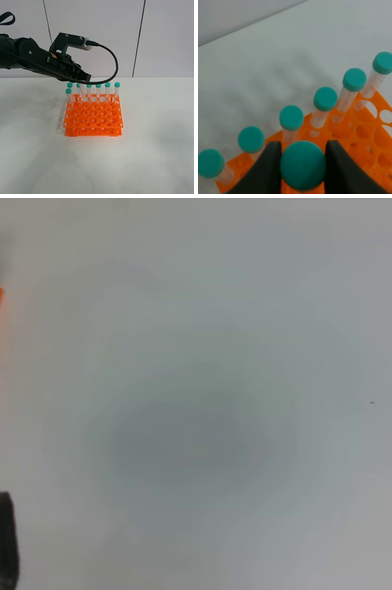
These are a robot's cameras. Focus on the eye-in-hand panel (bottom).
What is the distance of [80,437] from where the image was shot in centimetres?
41.3

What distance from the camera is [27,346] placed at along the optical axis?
47.8 cm

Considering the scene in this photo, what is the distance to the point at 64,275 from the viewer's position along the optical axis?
54.7 cm

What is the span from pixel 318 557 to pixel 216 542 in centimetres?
6.5

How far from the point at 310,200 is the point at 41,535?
0.499 meters

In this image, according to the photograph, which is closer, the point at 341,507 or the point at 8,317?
the point at 341,507

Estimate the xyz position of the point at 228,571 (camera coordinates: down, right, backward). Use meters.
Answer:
(0.110, 0.020, -0.343)

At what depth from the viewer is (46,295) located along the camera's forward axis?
0.526m

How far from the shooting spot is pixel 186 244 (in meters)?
0.589

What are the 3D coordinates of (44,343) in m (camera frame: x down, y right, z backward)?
(-0.045, -0.133, -0.482)

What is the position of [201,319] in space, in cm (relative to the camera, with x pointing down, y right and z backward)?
(-6.9, 0.5, -50.8)

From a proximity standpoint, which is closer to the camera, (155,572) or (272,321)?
(155,572)

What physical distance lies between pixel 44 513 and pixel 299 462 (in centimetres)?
18.2

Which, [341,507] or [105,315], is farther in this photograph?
[105,315]

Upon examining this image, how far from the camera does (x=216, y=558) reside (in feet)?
1.143

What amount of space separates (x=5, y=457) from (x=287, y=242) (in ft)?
1.225

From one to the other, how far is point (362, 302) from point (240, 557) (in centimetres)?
29.3

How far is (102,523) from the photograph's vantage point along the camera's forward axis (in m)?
0.365

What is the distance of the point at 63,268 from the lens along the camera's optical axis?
1.819ft

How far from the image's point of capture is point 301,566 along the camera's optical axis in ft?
1.136
